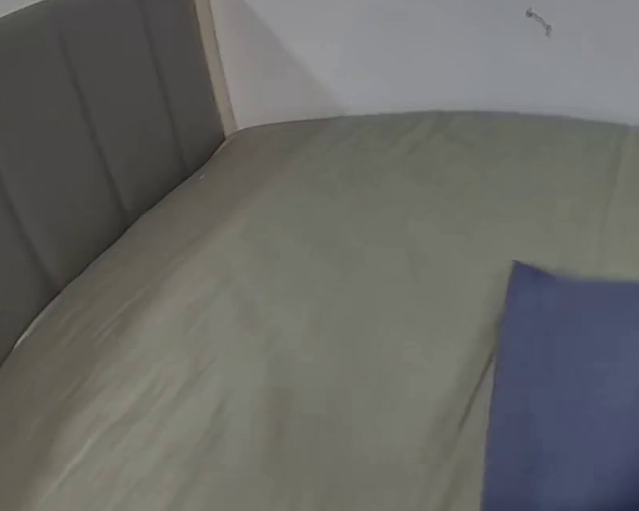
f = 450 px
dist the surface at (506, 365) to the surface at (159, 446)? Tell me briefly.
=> The surface at (159, 446) lies at a distance from the surface at (506, 365) of about 24.8 cm.
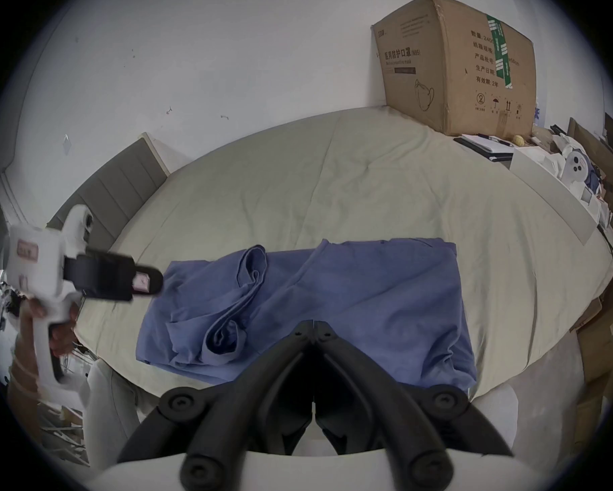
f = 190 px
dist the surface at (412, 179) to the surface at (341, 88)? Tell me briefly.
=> The surface at (341, 88) lies at a distance from the surface at (412, 179) of about 87.7 cm.
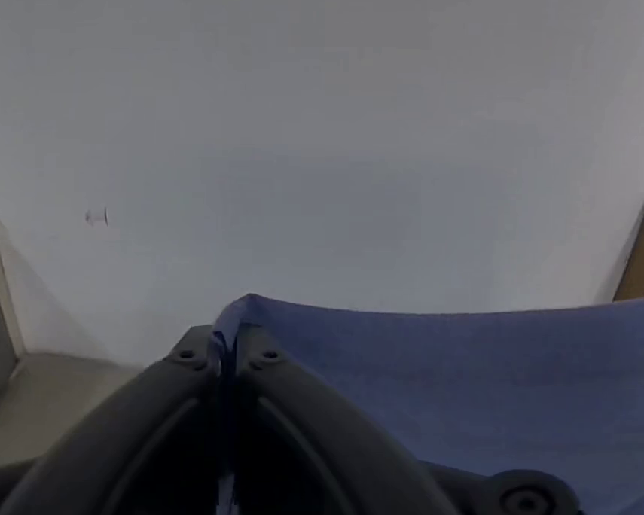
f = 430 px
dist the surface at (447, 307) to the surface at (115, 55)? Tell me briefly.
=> The surface at (115, 55) lies at a distance from the surface at (447, 307) of about 83.4 cm.
